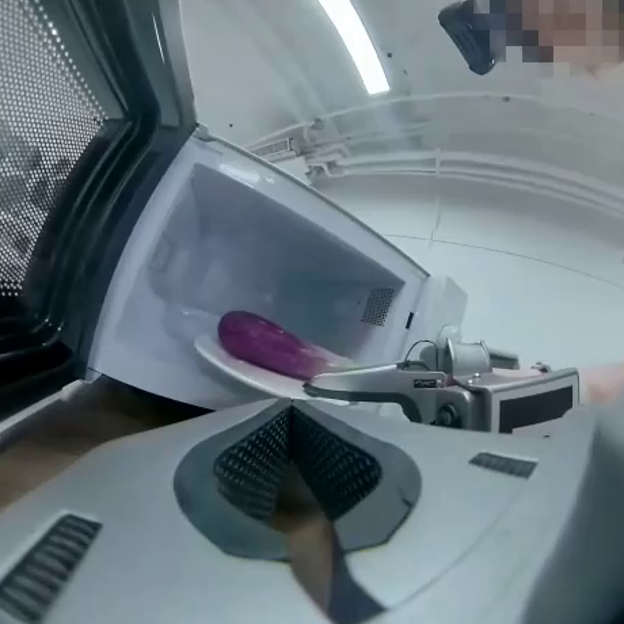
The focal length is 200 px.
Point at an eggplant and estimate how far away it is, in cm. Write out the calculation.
Pixel: (267, 342)
Opposite edges: (274, 372), (289, 331)
Span in the image = √((289 − 274)² + (372 − 331)²) = 44 px
True span ≈ 4.1 cm
Distance from the camera = focal length × true span ÷ span in the image = 200 × 4.1 ÷ 44 = 18.6 cm
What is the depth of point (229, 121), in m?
2.636
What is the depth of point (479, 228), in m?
1.615
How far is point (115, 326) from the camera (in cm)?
13.5
